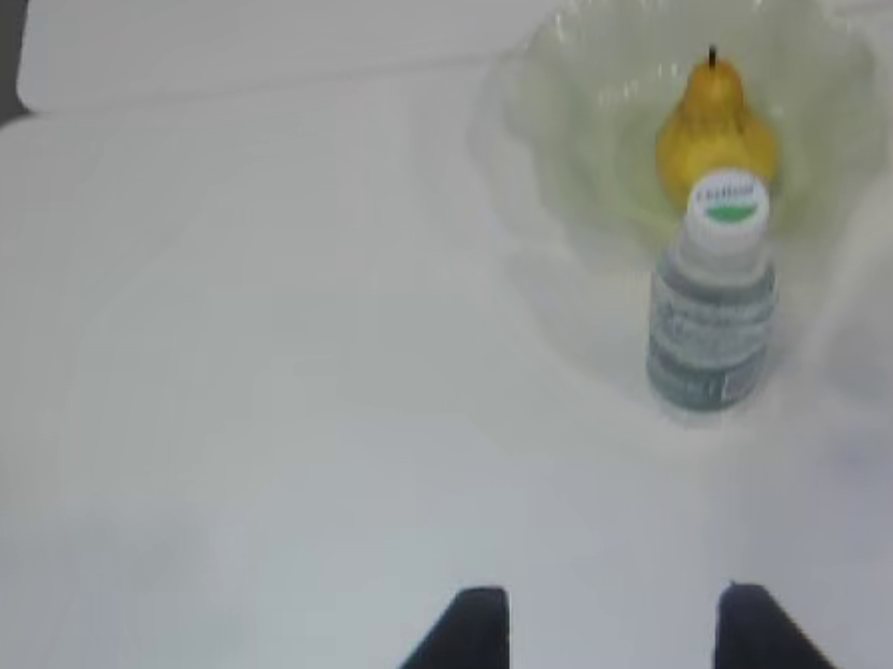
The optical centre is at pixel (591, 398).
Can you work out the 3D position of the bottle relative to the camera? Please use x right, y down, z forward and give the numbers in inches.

2.1, -1.8, 16.6

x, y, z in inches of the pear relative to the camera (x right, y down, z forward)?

2.6, -5.8, 21.2

